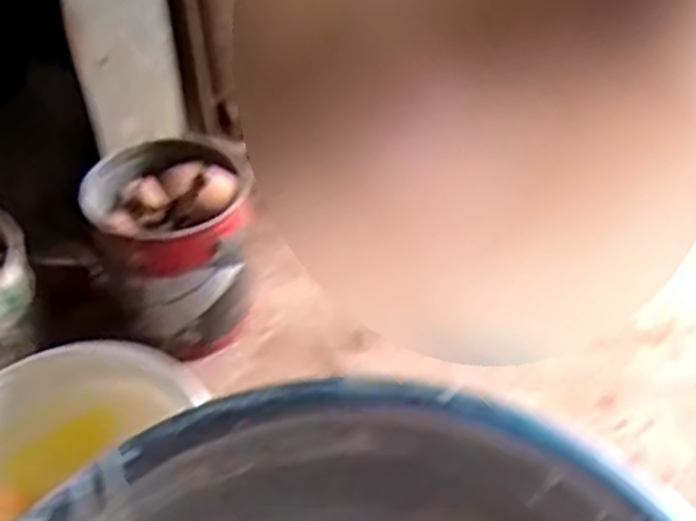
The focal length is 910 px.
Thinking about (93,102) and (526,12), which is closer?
(93,102)

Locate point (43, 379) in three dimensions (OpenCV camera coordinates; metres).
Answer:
(-0.304, 0.119, 0.909)

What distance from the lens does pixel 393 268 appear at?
191.9 cm

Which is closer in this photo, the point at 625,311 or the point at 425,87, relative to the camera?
the point at 625,311

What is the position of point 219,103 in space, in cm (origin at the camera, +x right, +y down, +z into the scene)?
(-28.2, -34.4, 199.3)

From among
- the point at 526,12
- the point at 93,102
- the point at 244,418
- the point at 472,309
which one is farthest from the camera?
the point at 526,12

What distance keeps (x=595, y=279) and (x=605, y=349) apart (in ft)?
0.501

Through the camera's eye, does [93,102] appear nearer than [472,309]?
Yes

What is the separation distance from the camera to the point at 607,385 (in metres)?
1.665

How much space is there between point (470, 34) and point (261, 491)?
1644 millimetres

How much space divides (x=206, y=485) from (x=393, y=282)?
1.207m

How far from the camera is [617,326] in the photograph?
170.8cm

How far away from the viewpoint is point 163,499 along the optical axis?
693 mm

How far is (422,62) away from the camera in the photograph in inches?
86.06

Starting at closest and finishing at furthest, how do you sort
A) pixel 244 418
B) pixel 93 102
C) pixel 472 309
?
1. pixel 244 418
2. pixel 93 102
3. pixel 472 309

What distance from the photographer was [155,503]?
69.0cm

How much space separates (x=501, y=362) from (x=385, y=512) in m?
1.031

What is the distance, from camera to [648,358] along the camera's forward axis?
167.2 centimetres

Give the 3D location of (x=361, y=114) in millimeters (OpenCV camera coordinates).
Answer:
(33, -349, 2166)

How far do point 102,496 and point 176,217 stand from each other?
103.9 centimetres

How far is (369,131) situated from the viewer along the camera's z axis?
215.0 cm

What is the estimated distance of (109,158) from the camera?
166.4cm

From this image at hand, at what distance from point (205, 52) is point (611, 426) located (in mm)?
1096
